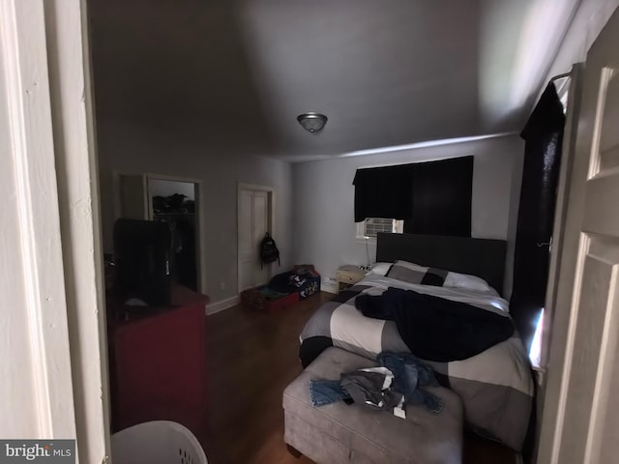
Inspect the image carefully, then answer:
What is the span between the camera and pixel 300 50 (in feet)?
4.62

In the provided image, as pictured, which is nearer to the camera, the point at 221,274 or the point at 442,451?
the point at 442,451

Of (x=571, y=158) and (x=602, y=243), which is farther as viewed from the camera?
(x=571, y=158)

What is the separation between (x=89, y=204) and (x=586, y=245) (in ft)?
3.56

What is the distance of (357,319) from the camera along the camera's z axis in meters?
2.11

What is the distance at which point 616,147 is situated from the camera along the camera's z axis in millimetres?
559

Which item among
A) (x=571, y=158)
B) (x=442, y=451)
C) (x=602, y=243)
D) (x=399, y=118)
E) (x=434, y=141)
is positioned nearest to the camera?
(x=602, y=243)

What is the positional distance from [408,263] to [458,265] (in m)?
0.61

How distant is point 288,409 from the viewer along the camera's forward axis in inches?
61.9

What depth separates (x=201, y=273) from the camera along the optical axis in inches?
136

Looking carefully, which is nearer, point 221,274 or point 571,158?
point 571,158

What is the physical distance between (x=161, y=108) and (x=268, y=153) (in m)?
1.79

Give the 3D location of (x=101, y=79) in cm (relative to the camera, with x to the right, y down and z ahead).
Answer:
(-137, -100, 171)

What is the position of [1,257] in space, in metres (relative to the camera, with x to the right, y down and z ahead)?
(-0.38, 0.03, 0.32)

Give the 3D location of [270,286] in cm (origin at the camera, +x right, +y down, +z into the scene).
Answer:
(-64, 90, 427)

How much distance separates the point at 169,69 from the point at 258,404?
7.92ft

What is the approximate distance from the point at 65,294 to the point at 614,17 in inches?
47.9

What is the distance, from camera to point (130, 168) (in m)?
2.69

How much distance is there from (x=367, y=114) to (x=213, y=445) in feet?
9.05

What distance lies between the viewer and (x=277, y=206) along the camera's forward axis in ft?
15.1

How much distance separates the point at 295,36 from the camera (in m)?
1.29

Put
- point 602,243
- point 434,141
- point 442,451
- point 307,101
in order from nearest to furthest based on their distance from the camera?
point 602,243, point 442,451, point 307,101, point 434,141

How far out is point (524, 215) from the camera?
6.47ft
